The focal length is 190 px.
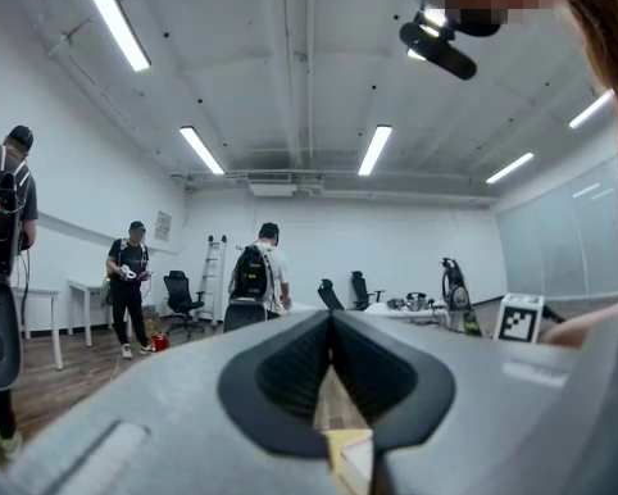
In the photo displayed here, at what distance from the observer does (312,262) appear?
11.938ft

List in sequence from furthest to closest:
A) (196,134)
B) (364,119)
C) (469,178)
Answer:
(469,178) > (364,119) > (196,134)

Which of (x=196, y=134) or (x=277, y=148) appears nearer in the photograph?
(x=196, y=134)

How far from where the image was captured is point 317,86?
1.952 m

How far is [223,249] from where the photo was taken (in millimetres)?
3604

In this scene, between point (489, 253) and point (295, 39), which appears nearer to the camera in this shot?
point (295, 39)

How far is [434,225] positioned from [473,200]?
126.1cm

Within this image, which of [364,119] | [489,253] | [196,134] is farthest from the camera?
[489,253]

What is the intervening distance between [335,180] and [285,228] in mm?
1381

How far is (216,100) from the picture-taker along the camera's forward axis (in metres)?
1.985

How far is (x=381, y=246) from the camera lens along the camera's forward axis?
3667 mm

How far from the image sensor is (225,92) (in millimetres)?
1889

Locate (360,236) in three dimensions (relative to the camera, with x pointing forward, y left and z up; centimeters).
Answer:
(369.9, -101.5, 20.2)

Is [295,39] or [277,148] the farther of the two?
[277,148]

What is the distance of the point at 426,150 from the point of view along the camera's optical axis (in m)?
3.064

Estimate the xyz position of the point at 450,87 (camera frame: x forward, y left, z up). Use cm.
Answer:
(171.7, -196.9, 215.0)

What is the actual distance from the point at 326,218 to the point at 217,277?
2.376 metres

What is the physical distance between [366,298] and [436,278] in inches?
64.84

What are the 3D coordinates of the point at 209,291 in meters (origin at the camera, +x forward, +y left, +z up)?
(3.491, 1.867, -0.870)

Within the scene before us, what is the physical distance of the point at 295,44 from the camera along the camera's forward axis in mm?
1346

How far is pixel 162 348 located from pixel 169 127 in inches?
116.14

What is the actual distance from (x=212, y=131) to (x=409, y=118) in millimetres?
3171

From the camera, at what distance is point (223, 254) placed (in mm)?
3613
